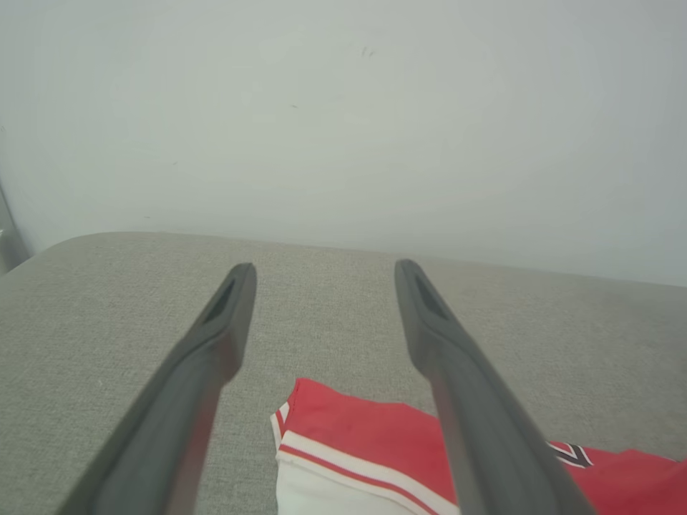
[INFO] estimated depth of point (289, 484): 9 inches
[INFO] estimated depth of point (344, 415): 10 inches
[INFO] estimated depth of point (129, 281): 15 inches
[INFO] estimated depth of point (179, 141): 24 inches
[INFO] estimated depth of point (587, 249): 28 inches
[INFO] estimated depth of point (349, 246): 27 inches
